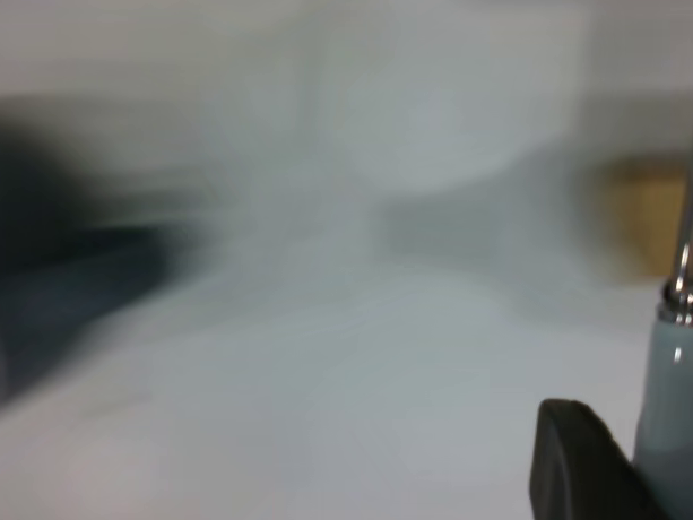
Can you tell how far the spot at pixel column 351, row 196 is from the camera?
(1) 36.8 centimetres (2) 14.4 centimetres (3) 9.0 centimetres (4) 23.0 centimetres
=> 4
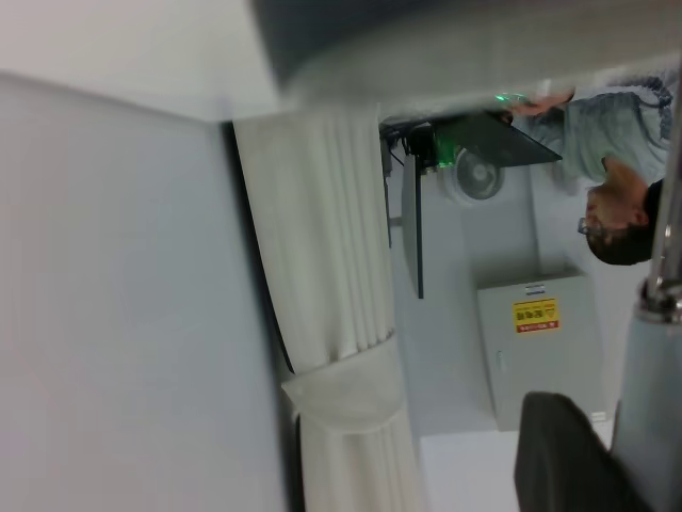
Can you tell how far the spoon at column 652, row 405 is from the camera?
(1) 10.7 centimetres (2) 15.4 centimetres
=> 1
